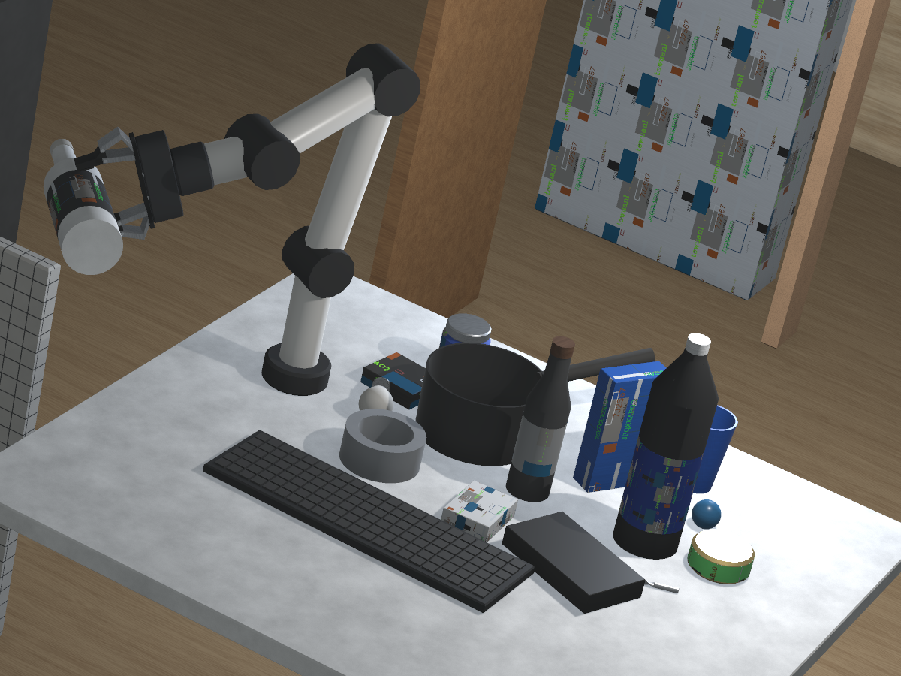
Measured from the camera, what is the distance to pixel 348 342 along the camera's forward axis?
182.92 inches

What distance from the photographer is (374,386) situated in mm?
4477

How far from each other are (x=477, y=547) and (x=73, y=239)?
65.8 cm

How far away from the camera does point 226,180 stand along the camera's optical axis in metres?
4.187

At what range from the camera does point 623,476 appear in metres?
4.432

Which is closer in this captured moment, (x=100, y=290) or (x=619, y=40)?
(x=100, y=290)

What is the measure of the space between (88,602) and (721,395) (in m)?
1.579

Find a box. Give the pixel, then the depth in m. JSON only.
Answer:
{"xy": [398, 377], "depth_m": 4.533}

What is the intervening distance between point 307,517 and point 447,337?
0.458 metres

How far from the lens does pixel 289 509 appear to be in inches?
165.73

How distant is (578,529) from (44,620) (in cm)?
135.8

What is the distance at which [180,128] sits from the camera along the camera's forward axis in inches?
276.07

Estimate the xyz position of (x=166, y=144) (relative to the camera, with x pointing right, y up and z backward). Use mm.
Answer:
(-360, 245, -4144)

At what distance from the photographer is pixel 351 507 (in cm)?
423.0

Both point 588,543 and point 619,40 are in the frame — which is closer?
point 588,543

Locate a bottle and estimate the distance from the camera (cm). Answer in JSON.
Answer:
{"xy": [81, 213], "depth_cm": 404.0}

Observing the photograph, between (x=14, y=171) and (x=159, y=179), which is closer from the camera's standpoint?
(x=159, y=179)

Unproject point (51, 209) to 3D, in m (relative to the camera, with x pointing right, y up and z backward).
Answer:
(-0.503, 0.161, -4.120)

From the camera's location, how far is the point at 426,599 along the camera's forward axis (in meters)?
4.108
